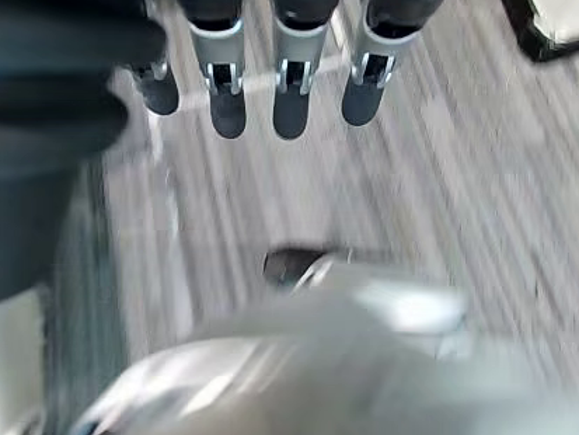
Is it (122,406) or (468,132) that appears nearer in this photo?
(122,406)

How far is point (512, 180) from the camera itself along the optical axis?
2.051 feet

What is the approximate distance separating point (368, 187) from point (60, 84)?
1.993 ft

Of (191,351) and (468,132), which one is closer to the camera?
(191,351)

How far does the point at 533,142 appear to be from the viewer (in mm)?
642

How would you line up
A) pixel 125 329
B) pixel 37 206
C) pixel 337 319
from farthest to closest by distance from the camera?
pixel 125 329 → pixel 337 319 → pixel 37 206

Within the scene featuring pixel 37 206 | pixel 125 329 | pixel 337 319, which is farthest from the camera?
pixel 125 329

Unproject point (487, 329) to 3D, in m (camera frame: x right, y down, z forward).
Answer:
(0.255, 0.145, 0.558)

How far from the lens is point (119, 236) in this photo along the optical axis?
0.64 meters

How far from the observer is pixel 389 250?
608 millimetres

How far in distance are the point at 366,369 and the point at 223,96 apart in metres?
0.12

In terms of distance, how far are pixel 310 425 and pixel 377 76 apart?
0.392 ft

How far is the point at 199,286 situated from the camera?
0.59 m

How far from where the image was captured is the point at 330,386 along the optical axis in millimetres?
159

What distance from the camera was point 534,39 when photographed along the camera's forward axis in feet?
2.26

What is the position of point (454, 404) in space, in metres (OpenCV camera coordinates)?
(0.069, 0.078, 0.177)

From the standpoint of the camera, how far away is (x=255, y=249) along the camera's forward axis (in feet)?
2.02

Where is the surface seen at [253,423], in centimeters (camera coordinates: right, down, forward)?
(-1.2, 6.7, 13.5)

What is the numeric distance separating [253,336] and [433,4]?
0.419 feet

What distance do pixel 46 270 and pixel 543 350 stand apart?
2.022 feet

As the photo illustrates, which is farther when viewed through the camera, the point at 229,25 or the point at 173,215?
the point at 173,215

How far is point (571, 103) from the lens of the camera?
0.66m

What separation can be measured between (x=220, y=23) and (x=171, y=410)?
4.78 inches
